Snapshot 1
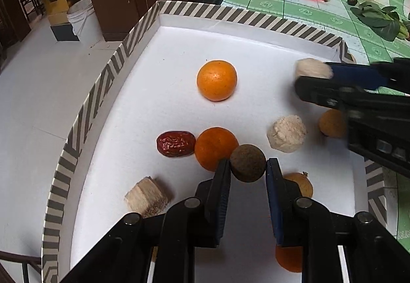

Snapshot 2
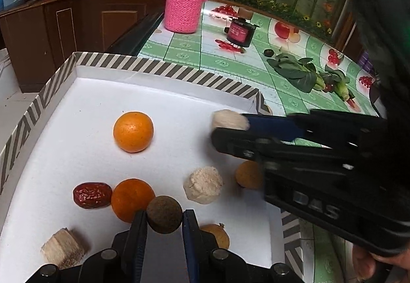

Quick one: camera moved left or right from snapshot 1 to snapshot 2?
right

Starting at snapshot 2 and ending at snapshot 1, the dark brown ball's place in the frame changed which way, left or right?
right

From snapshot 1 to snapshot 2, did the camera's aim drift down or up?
up

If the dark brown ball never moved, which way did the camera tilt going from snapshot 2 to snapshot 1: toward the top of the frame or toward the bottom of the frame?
toward the bottom of the frame

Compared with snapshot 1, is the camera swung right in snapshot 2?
yes

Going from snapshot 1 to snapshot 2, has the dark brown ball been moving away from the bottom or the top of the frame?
the top

